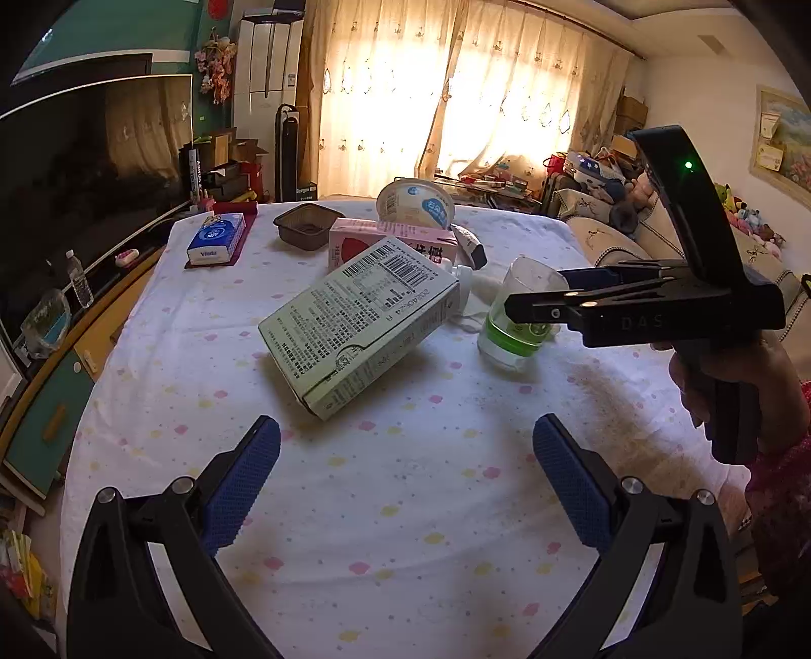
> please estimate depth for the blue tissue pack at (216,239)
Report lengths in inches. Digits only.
11.4
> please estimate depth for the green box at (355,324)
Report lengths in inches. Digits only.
7.1
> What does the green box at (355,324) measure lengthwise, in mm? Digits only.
117
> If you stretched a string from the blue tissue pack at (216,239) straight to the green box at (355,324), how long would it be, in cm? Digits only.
23.2
